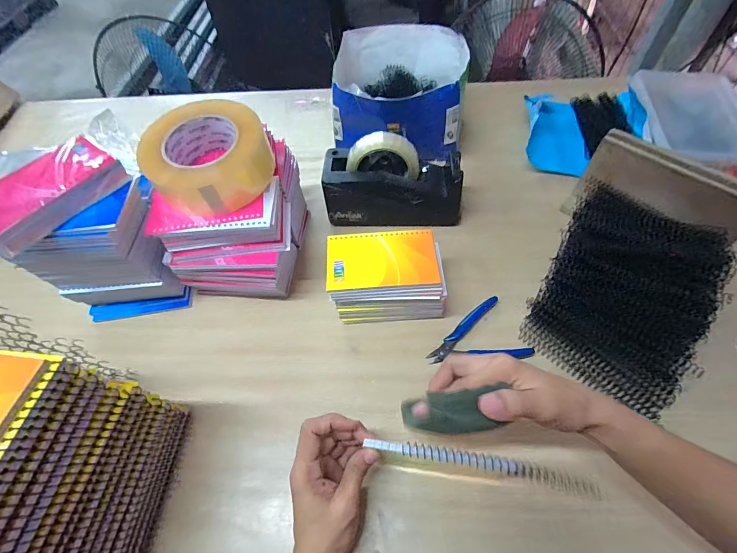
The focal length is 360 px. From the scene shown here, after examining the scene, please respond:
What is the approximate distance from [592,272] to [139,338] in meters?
0.60

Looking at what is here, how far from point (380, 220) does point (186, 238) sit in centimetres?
27.7

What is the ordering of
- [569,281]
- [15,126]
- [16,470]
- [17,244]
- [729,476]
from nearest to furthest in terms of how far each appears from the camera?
[16,470] < [729,476] < [17,244] < [569,281] < [15,126]

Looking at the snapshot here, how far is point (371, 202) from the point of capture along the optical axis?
0.54 metres

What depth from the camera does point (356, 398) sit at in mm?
428

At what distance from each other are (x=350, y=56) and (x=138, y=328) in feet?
1.99

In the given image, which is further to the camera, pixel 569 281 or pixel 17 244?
pixel 569 281

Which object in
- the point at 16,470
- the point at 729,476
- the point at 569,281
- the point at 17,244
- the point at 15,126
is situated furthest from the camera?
the point at 15,126

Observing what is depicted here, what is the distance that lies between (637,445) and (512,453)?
12.9 cm

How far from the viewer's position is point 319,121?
0.75 meters

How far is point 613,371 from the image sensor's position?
427mm

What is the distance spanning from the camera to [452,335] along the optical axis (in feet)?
1.53

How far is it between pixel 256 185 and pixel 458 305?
30.6 centimetres

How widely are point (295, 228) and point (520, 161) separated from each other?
0.41 m

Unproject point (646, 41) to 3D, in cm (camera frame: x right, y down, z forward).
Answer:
(68.9, -58.3, 88.2)

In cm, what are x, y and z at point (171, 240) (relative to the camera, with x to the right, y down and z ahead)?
(-23.2, -4.2, 41.8)

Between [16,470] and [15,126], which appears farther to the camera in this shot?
[15,126]

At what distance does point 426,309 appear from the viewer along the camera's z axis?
46.3cm

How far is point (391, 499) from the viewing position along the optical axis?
1.221ft

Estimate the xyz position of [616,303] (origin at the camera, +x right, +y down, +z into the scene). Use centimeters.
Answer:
(30.7, 3.3, 44.1)

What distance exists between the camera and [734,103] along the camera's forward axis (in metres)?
0.63

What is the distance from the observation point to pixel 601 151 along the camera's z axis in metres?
0.52

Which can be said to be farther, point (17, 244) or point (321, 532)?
point (17, 244)
